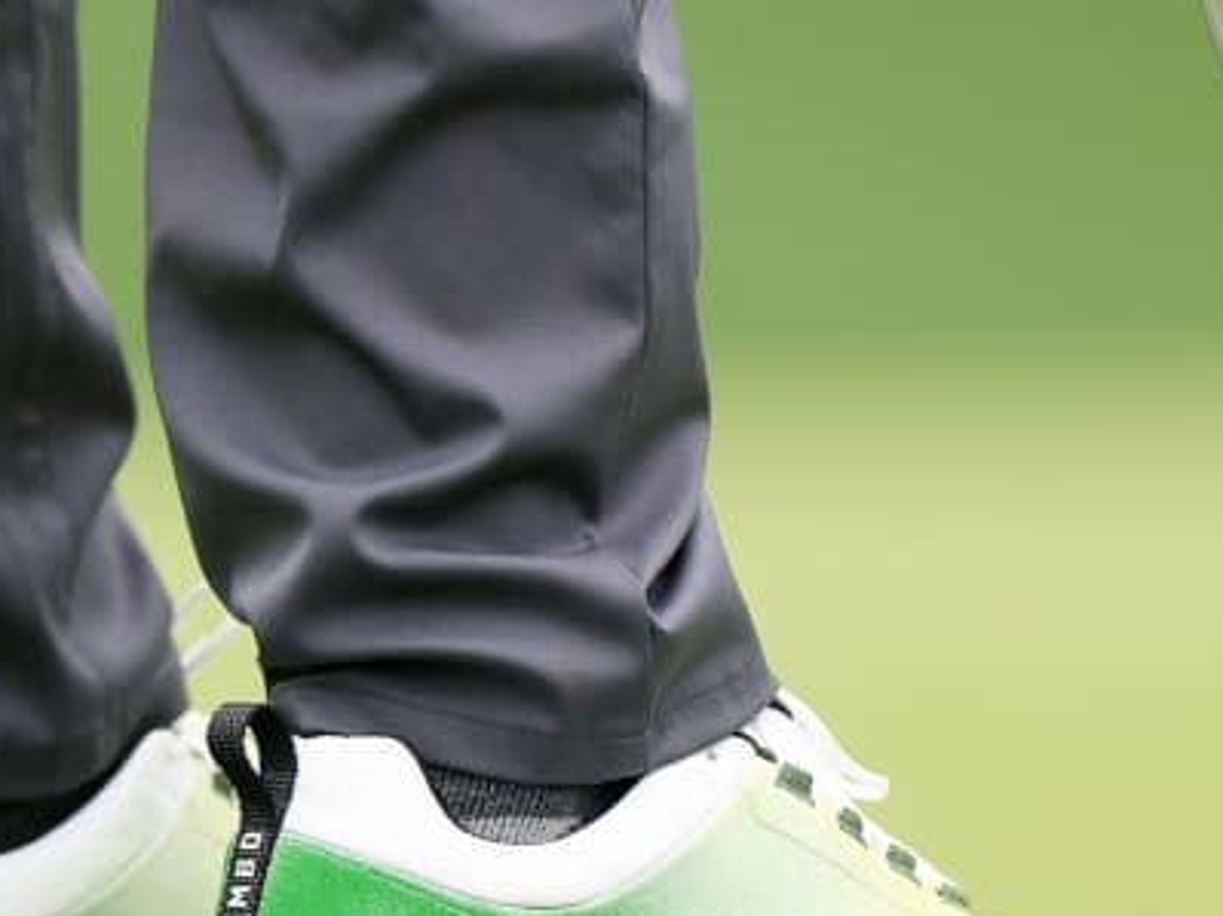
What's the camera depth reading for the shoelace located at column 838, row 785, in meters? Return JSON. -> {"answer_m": 1.49}
